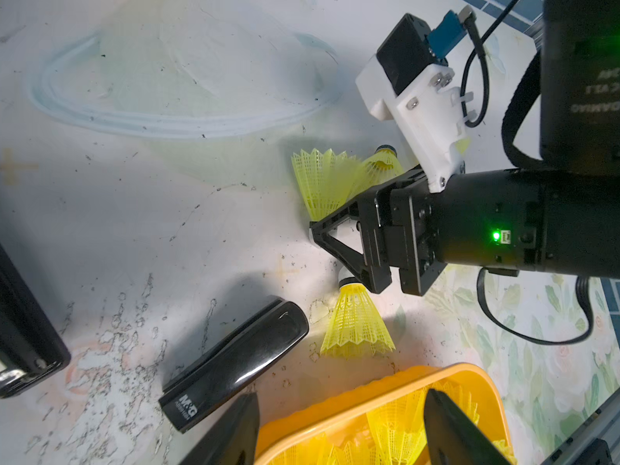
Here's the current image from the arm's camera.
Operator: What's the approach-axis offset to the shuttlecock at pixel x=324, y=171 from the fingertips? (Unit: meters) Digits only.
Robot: 0.184
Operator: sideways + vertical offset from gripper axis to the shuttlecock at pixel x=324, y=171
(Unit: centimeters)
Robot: 1.6 to the left and 3.7 up
